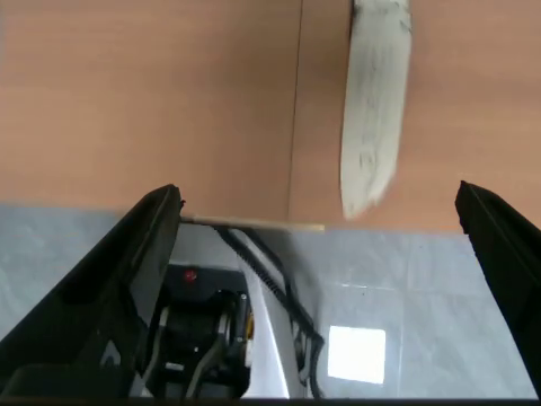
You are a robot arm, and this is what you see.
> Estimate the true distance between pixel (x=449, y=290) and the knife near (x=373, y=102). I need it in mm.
855
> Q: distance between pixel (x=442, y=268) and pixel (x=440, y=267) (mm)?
7
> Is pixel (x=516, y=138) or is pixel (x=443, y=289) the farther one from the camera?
pixel (x=443, y=289)
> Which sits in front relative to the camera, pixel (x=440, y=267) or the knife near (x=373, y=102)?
knife near (x=373, y=102)
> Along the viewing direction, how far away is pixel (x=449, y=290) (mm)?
939
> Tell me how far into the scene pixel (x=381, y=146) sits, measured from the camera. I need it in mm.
244
